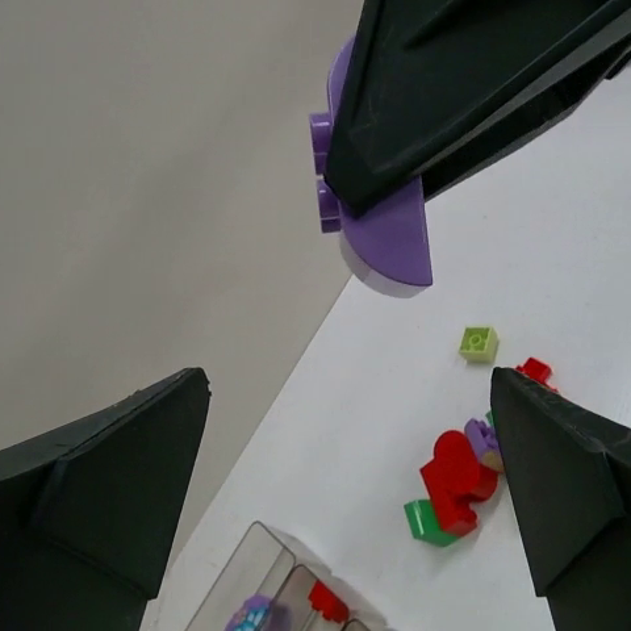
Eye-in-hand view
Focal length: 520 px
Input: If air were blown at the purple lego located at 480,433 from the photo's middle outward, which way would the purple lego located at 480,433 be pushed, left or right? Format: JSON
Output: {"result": "right"}
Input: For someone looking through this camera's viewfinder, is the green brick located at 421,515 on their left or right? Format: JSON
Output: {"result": "right"}
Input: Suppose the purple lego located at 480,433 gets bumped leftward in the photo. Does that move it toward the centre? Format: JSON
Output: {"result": "yes"}
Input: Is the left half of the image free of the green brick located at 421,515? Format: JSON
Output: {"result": "yes"}
